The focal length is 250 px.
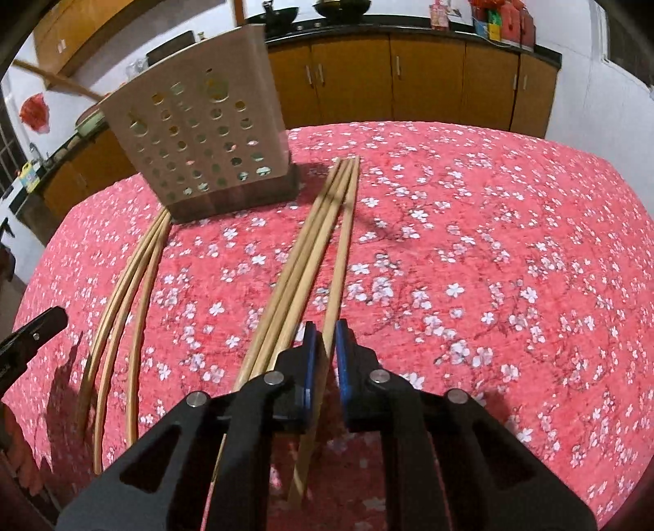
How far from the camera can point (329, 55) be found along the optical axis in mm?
871

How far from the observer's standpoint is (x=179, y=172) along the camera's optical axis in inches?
6.61

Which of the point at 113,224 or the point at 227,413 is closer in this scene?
the point at 227,413

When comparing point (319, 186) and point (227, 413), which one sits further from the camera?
point (319, 186)

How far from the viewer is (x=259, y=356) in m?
0.12

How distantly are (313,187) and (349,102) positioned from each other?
1.17 meters

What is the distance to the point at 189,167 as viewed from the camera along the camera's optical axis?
16.6 cm

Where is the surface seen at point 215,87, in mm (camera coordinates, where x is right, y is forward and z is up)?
(-70, 117, 111)

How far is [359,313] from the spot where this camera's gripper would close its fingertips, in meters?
0.02

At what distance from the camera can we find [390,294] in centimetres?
13.8

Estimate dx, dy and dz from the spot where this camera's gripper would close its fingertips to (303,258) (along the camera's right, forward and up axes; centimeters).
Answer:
(-1.5, 2.7, 4.1)

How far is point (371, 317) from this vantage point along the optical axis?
131mm

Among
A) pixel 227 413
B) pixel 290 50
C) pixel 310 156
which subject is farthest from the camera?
pixel 290 50

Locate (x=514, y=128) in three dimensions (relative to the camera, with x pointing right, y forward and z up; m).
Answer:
(1.186, 1.084, 0.862)

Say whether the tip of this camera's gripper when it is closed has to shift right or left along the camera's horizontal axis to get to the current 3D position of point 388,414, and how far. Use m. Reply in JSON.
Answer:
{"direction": "right", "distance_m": 0.017}

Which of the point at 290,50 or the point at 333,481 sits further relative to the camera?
the point at 290,50

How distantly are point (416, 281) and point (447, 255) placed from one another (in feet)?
0.10

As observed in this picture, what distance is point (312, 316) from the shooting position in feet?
0.45

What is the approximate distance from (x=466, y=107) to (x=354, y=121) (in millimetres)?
654

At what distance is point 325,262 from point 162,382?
132 mm

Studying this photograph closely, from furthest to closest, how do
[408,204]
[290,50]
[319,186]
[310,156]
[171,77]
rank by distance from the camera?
1. [290,50]
2. [310,156]
3. [319,186]
4. [408,204]
5. [171,77]

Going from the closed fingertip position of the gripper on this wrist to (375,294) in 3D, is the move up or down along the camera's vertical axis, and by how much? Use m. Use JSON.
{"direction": "up", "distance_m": 0.020}

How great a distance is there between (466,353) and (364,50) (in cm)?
128.7

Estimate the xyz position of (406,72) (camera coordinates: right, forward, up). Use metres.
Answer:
(0.392, 0.929, 0.951)

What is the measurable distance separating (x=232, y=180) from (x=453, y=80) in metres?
1.37

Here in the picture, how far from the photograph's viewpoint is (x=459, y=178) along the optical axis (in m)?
0.20

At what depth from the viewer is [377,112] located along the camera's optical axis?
1.13m
